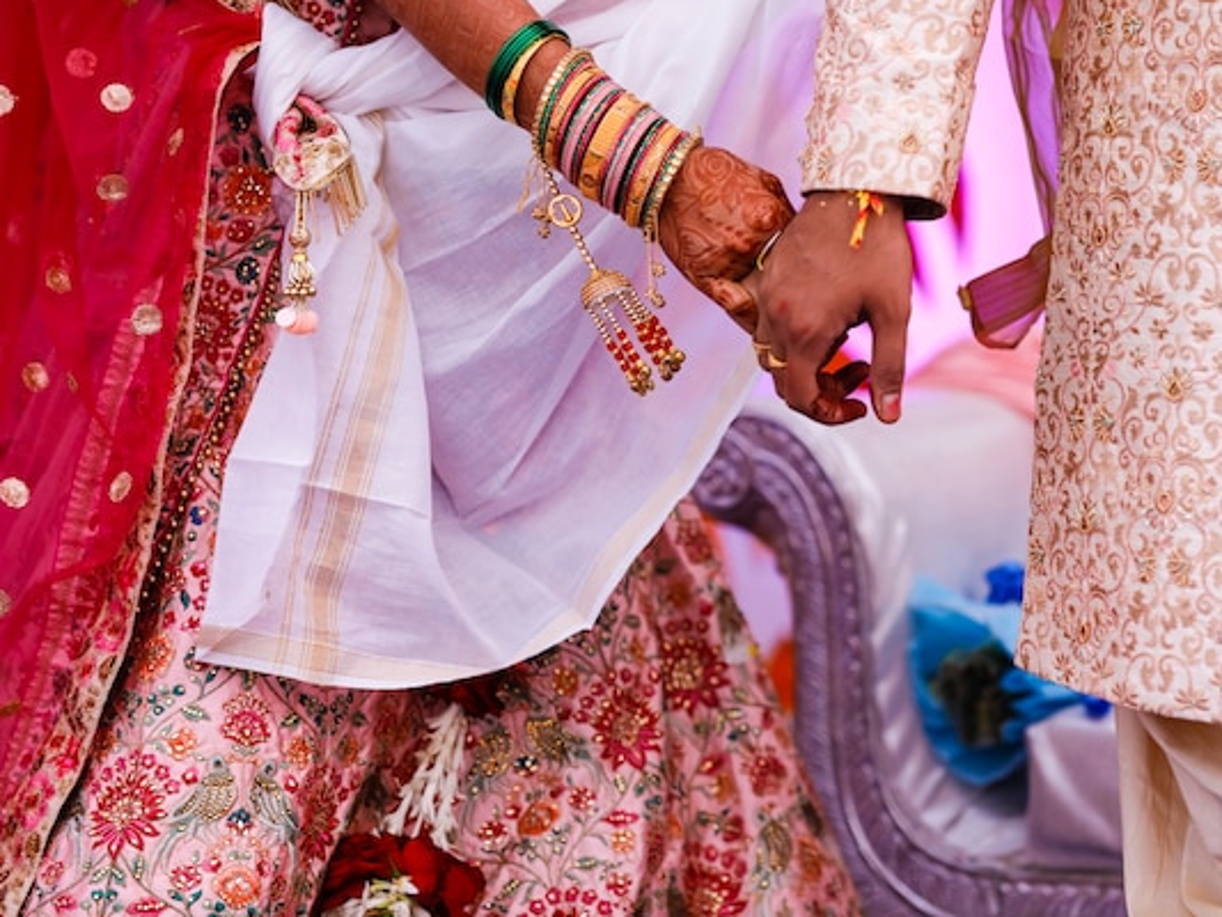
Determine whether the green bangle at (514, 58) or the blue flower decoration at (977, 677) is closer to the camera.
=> the green bangle
